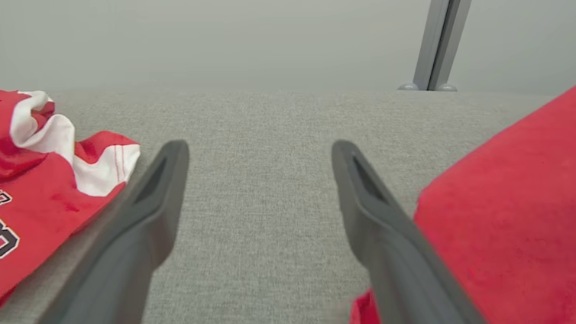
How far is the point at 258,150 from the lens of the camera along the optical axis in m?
0.292

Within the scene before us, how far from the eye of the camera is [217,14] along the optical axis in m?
0.623

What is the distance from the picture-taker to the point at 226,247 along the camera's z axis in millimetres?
216

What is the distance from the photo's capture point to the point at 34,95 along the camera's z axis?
0.275 m

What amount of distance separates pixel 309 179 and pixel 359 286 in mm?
86

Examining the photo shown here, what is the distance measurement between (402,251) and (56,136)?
10.72 inches

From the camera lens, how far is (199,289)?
0.195 metres

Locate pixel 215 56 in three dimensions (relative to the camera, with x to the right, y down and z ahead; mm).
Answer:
(-136, -196, 670)

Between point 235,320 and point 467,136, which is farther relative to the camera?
point 467,136

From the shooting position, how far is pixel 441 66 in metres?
0.677

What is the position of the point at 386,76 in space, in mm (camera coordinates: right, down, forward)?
(181, -158, 686)

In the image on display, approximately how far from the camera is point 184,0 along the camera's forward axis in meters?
0.609

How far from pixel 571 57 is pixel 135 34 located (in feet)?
2.580

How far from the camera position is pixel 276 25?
2.073ft

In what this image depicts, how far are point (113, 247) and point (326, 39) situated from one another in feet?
2.067

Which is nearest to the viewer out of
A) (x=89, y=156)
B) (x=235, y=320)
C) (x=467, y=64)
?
(x=235, y=320)

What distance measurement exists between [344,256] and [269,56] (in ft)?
1.709

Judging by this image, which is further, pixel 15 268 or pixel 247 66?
pixel 247 66

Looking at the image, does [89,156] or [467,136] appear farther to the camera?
[467,136]

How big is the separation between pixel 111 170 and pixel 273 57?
0.473 metres

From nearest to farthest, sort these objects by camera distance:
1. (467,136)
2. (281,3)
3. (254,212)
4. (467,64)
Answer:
(254,212) → (467,136) → (281,3) → (467,64)

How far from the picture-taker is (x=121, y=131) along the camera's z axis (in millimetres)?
313

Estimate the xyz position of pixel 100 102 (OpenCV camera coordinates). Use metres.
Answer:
(-0.192, -0.061, 0.366)
